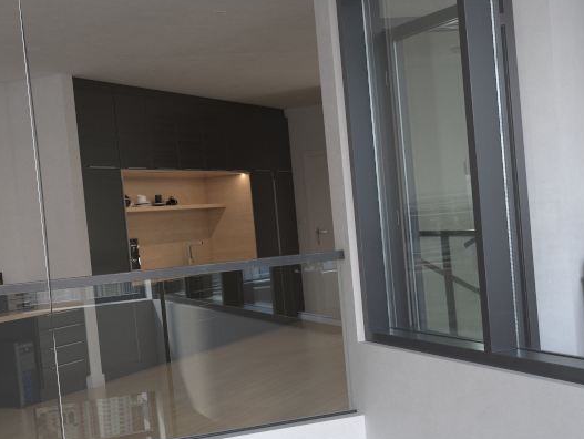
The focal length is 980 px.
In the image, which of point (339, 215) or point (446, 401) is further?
point (339, 215)

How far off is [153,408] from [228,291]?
719 mm

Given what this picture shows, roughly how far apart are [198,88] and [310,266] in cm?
509

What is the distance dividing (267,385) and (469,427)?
1.33 metres

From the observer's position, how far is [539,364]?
377 centimetres

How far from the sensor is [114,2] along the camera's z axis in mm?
6078

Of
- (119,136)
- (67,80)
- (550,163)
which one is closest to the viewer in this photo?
(550,163)

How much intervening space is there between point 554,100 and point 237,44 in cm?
441

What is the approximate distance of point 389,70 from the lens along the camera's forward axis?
5053 millimetres

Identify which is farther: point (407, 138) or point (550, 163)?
point (407, 138)

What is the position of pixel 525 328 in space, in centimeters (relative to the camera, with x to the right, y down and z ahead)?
(97, 45, 406)

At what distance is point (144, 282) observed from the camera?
4996 millimetres

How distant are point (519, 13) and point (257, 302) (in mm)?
2077

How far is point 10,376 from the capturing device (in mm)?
4752

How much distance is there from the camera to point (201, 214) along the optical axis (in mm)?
11568

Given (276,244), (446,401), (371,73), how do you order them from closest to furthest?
(446,401) < (371,73) < (276,244)

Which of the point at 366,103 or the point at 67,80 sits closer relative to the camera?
the point at 366,103

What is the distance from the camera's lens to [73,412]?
4.85 m

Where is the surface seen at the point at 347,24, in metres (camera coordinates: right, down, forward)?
(0.29, -1.02, 5.26)

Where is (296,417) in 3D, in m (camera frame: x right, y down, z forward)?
(0.02, 1.07, 5.26)

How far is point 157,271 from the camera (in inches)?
197

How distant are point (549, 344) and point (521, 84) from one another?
1046 millimetres

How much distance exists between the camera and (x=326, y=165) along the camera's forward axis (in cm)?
1240
